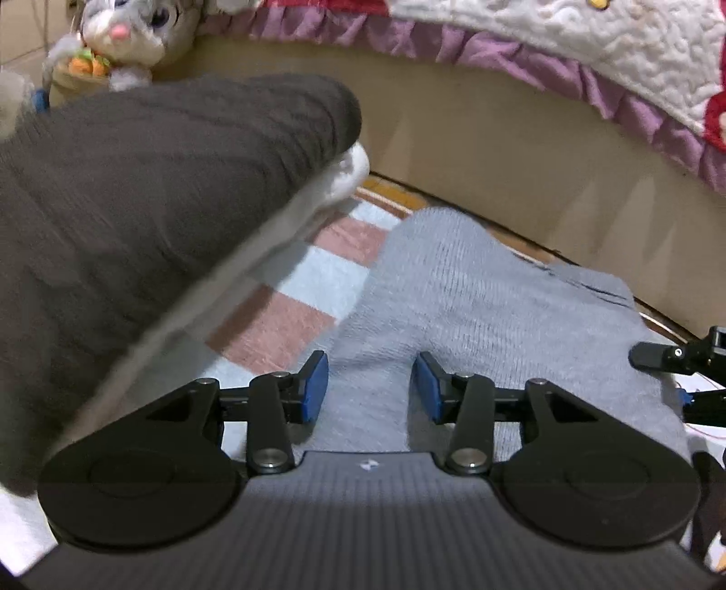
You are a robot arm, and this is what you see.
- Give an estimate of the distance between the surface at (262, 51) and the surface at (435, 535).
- 53.3 centimetres
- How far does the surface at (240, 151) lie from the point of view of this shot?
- 18.2 centimetres
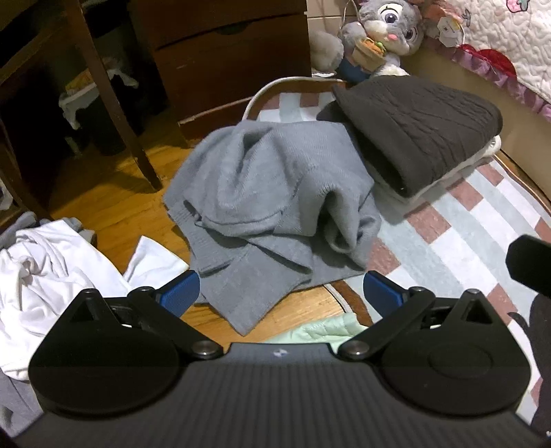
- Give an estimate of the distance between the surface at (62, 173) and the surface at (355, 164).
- 80.4 centimetres
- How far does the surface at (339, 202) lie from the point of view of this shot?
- 28.1 centimetres
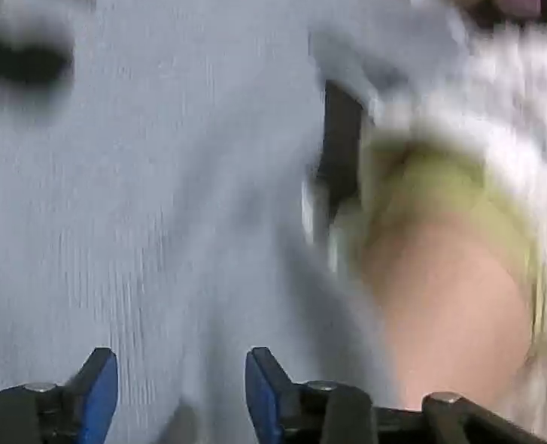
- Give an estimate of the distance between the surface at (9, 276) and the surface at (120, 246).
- 5.3 centimetres
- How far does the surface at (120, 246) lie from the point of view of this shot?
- 23.6 centimetres
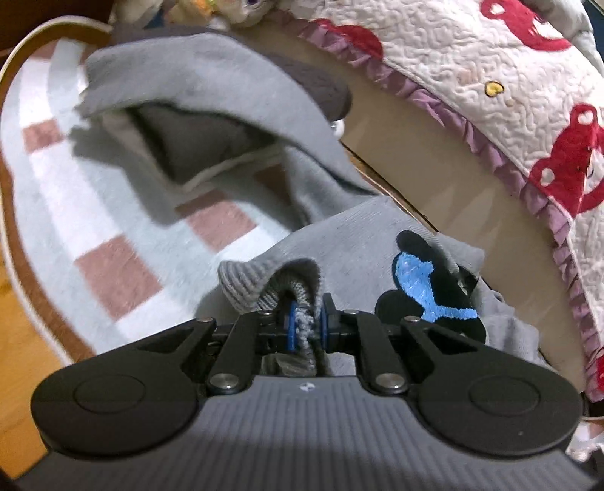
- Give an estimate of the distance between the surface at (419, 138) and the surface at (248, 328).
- 54.5 centimetres
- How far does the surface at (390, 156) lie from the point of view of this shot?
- 56.4 centimetres
